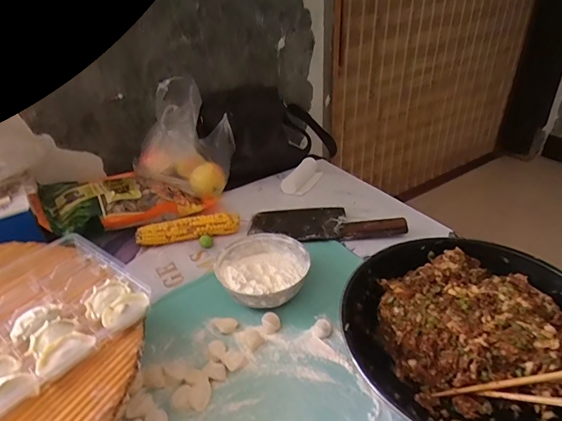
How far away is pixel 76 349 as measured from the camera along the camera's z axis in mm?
395

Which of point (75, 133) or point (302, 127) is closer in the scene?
point (75, 133)

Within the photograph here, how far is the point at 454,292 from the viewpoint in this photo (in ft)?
1.710

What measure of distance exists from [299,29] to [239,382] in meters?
0.901

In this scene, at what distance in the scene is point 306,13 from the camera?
106.0 centimetres

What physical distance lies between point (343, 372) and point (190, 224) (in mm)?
395

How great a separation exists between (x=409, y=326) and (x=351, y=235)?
259 mm

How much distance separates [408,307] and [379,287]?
63 mm

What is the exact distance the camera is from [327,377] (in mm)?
512

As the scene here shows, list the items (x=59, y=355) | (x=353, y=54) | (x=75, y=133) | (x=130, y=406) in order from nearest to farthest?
(x=59, y=355), (x=130, y=406), (x=75, y=133), (x=353, y=54)

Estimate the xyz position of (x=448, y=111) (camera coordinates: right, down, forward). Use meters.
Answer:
(0.801, -0.471, 1.917)

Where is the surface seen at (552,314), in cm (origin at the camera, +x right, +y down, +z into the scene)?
(33.2, 12.8, 49.2)

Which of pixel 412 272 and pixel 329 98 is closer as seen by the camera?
pixel 412 272

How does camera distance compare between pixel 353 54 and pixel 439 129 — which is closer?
pixel 353 54

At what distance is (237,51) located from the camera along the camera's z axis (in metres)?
1.015

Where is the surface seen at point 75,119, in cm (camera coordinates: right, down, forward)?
(-44.5, -19.6, 86.8)

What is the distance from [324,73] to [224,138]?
462mm

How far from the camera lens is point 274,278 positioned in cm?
61.4

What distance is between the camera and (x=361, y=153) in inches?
66.07

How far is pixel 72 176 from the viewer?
2.939 ft

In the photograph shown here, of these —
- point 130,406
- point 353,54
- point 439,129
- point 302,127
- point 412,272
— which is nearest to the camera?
point 130,406

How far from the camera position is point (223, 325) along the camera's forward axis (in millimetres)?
579

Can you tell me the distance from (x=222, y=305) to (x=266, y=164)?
0.434 meters
